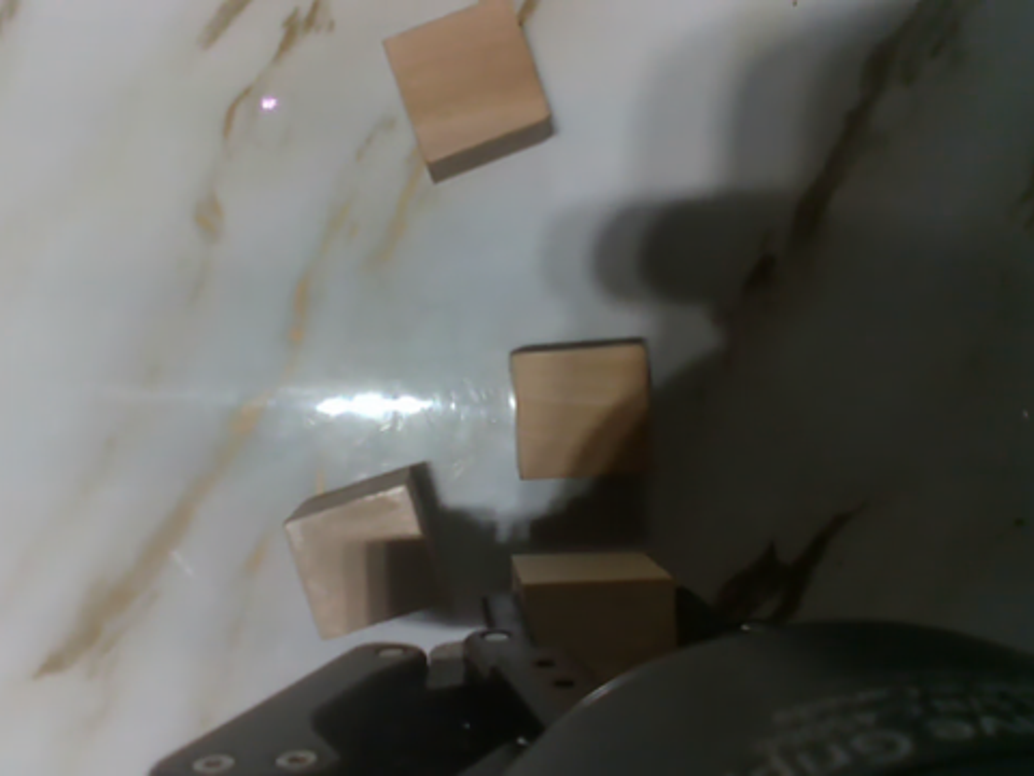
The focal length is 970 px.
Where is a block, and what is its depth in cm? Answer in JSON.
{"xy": [474, 98], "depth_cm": 21.9}
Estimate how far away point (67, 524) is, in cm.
26.0
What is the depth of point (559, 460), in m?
0.224
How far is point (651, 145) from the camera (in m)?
0.246
